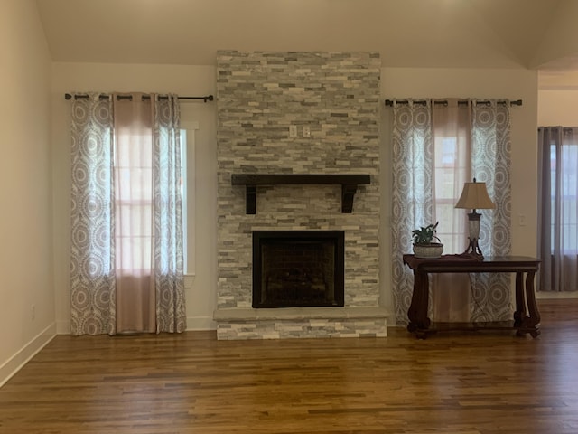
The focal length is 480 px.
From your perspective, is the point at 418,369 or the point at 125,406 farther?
the point at 418,369

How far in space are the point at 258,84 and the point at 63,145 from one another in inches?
78.8

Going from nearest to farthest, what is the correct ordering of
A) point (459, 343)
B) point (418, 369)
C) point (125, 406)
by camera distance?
point (125, 406), point (418, 369), point (459, 343)

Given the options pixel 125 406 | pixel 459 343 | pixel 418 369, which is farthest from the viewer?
pixel 459 343

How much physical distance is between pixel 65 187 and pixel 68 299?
110 centimetres

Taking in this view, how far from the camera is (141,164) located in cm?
466

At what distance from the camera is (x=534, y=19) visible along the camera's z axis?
4.55 m

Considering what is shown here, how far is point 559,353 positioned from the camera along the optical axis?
13.4 ft

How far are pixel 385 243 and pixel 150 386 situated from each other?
269cm

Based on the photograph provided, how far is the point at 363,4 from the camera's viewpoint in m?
4.35

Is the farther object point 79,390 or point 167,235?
point 167,235

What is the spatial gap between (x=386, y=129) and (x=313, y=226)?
4.17ft

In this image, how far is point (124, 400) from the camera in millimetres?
3152

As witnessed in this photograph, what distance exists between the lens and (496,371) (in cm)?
369

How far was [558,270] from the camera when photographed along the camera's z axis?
19.9 ft

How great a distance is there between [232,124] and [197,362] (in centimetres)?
223

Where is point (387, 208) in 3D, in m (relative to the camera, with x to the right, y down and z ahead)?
(1.03, -0.09, 4.98)

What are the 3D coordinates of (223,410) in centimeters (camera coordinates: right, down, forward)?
(-41, 121, 299)

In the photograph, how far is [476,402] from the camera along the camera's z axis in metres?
3.12

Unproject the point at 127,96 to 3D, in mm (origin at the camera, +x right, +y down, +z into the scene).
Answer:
(-1560, -1166, 4629)

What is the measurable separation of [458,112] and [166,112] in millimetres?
2940

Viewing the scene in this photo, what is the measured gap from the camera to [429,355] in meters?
4.06
